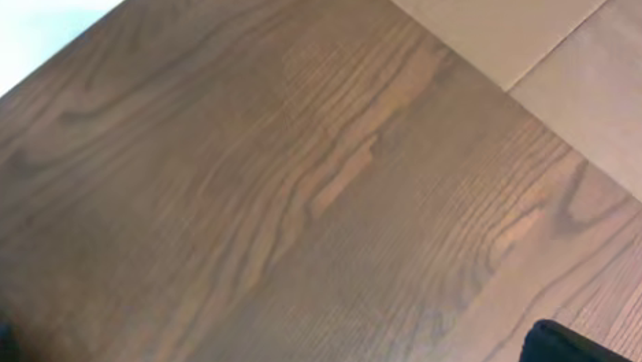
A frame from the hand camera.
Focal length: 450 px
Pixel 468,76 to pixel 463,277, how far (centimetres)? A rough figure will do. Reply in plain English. Between pixel 468,76 and pixel 463,277, the distance is 25 centimetres.
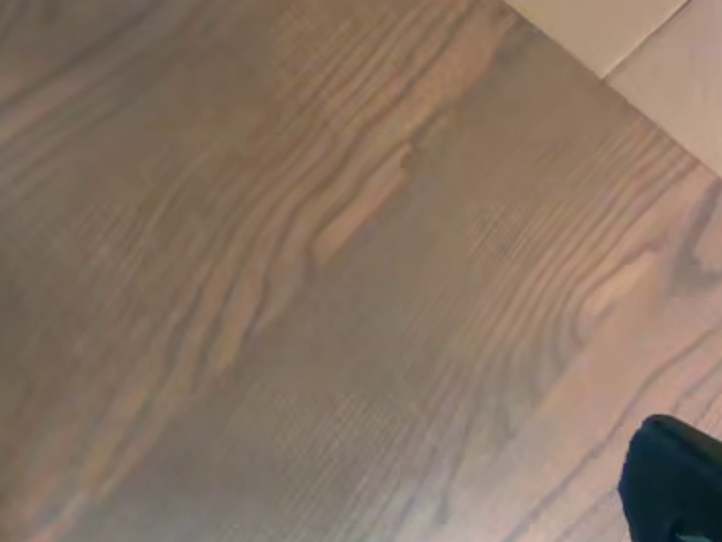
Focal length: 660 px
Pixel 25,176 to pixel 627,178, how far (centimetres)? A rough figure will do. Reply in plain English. Between pixel 25,176 and pixel 627,178, the distance is 47 centimetres.
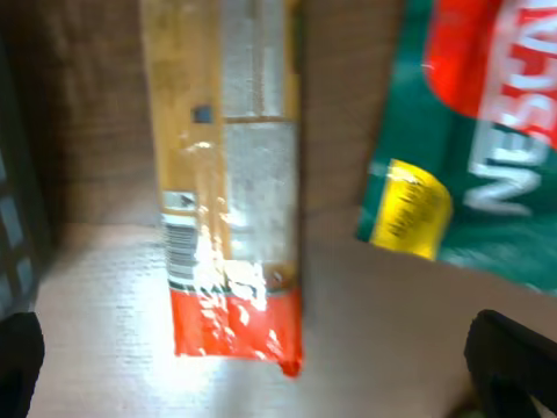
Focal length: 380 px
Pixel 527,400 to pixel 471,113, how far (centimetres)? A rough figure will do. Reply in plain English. Between pixel 527,400 and pixel 471,113, the distance is 15 centimetres.
